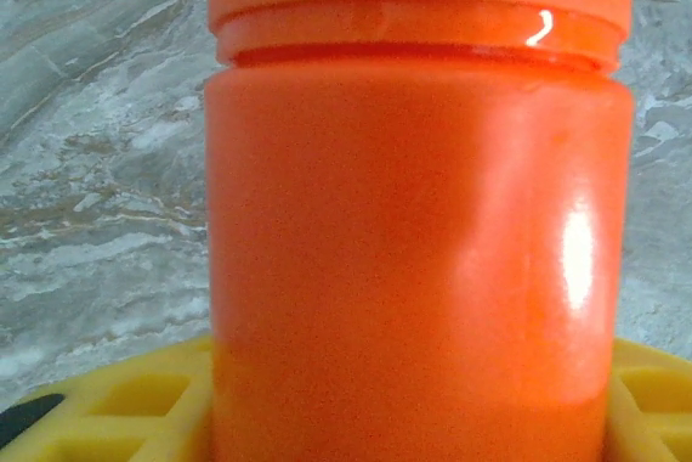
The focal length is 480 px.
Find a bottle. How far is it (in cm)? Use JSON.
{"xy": [419, 244], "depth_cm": 4.8}
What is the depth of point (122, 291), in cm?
28.1
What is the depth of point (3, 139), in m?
0.307
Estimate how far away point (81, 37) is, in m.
0.354
